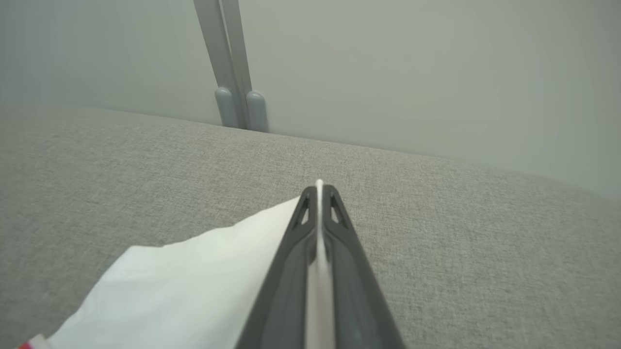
Find which of point (506,265) and point (204,79) lies farther from the camera.
[A] point (506,265)
[B] point (204,79)
Answer: B
how far away is point (422,82) from the camera in this shot
[A] 21 centimeters
[B] 42 centimeters
Answer: B
Camera distance of point (80,71)?
[A] 50 centimeters
[B] 95 centimeters
[C] 181 centimeters
Answer: A
What's nearer the camera in this picture, point (110,175) or point (433,109)?
[A] point (433,109)
[B] point (110,175)
Answer: B
Distance from camera to point (98,89): does it exceed 100 centimeters?
[A] Yes
[B] No
Answer: B
Estimate how far point (506,265) lies from point (110,175) in the physical scene.
[A] 3 centimeters
[B] 32 centimeters
[C] 7 centimeters
[D] 15 centimeters
Answer: B
